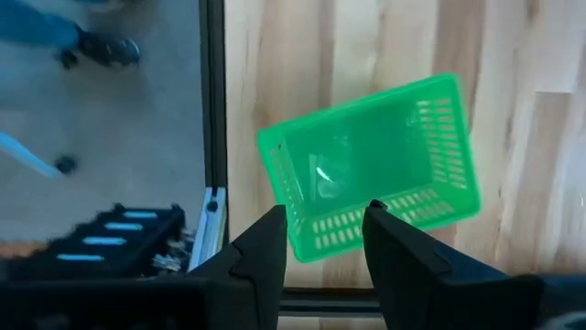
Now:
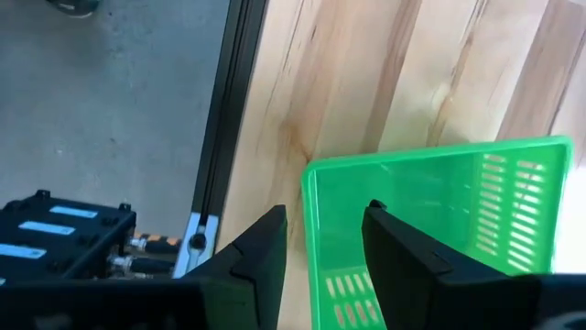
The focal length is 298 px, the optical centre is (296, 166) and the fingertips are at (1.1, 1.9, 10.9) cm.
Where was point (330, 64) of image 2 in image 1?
[278, 57]
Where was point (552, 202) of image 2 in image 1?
[460, 125]
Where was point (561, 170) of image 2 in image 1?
[457, 98]
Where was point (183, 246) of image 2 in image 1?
[202, 211]
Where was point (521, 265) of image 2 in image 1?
[460, 183]
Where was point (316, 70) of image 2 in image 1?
[269, 64]
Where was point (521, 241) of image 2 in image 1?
[454, 164]
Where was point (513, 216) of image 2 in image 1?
[445, 145]
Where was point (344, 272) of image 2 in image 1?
[327, 216]
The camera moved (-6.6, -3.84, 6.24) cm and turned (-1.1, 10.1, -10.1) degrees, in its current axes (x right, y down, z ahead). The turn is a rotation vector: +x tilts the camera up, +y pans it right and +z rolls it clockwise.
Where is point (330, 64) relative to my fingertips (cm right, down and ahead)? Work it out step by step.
Same point in image 1: (278, 57)
Lens distortion: small
Corrected for the turn = (278, 57) rotated by (1.1, -10.1, 10.1) degrees = (245, 42)
Parallax in x = 245 − 330 = -85 px
Pixels from centre = 245 − 296 = -51 px
Depth = (focal length × move right − pixels from centre × move ahead) ÷ parallax = (298 × (-6.6) − (-51) × 6.24) ÷ (-85) = (-1966.8 − (-318.24)) ÷ (-85) = -1648.56 ÷ (-85) = 19.4 cm
Right of the camera = (x − centre x) × depth ÷ focal length = (330 − 296) × 19.4 ÷ 298 = 2.2 cm
Down from the camera = (y − centre y) × depth ÷ focal length = (64 − 166) × 19.4 ÷ 298 = -6.6 cm
Offset = (right, down, depth) − fingertips = (2.2, -6.6, 19.4) − (1.1, 1.9, 10.9) = (1.1, -8.5, 8.5) cm
Between the fingers? no
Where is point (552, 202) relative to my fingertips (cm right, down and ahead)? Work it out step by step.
Same point in image 1: (460, 125)
Lens distortion: small
Corrected for the turn = (460, 125) rotated by (1.1, -10.1, 10.1) degrees = (402, 145)
Parallax in x = 402 − 552 = -150 px
Pixels from centre = 402 − 296 = 106 px
Depth = (focal length × move right − pixels from centre × move ahead) ÷ parallax = (298 × (-6.6) − 106 × 6.24) ÷ (-150) = (-1966.8 − 661.44) ÷ (-150) = -2628.24 ÷ (-150) = 17.5 cm
Right of the camera ≈ 15.2 cm
Down from the camera ≈ 2.1 cm
Offset = (right, down, depth) − fingertips = (15.2, 2.1, 17.5) − (1.1, 1.9, 10.9) = (14.1, 0.2, 6.6) cm
Between the fingers? no
